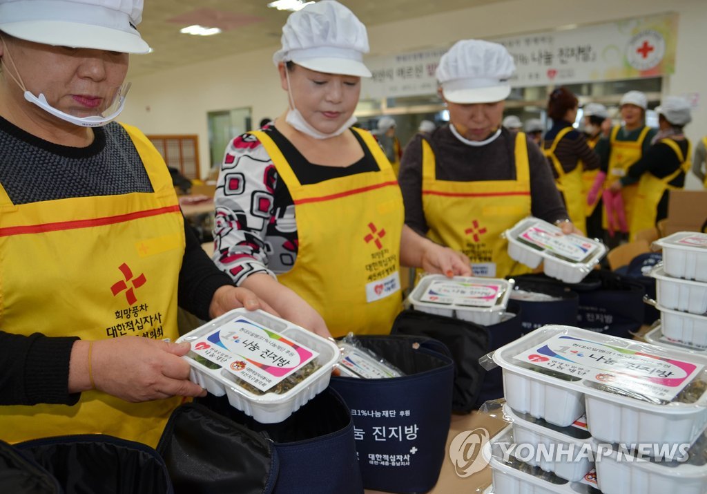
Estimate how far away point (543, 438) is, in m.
0.751
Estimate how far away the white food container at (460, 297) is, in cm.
147.7
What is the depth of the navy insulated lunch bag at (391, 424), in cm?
101.1
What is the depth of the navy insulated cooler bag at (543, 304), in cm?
152.4
